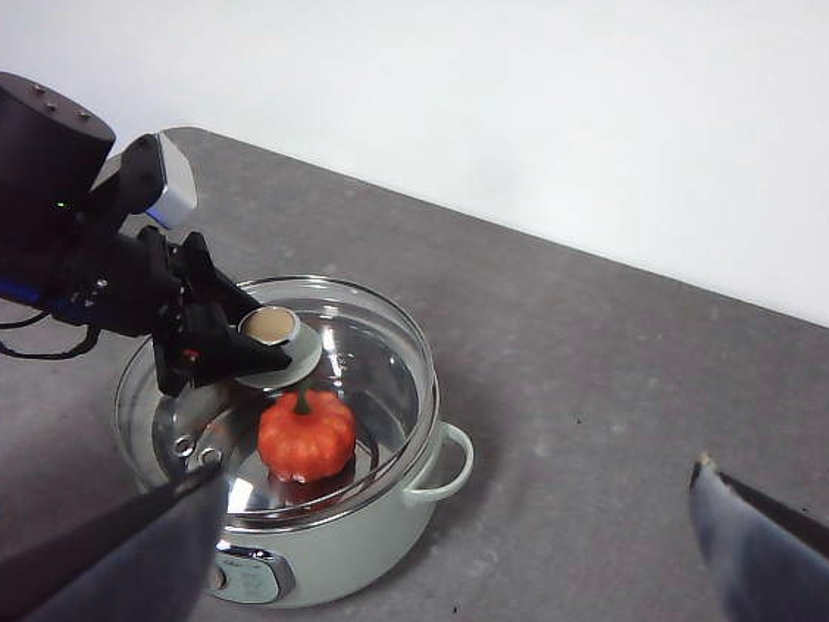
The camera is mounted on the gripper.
L/R of the pumpkin w.r.t. gripper - left
pre-approach end effector alignment for the pot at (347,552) - left 0.082 meters, down 0.238 meters
the pot depth along approach from the gripper tips - 0.281 meters
